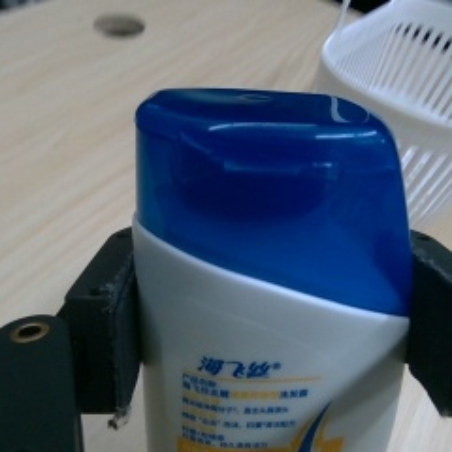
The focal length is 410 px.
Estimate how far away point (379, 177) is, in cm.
6.9
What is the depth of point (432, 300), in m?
0.079
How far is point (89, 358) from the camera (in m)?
0.072
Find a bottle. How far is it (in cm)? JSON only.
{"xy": [272, 228], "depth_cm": 6.7}
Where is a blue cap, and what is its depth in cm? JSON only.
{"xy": [272, 183], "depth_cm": 6.5}
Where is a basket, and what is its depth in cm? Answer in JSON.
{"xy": [426, 61], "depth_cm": 30.3}
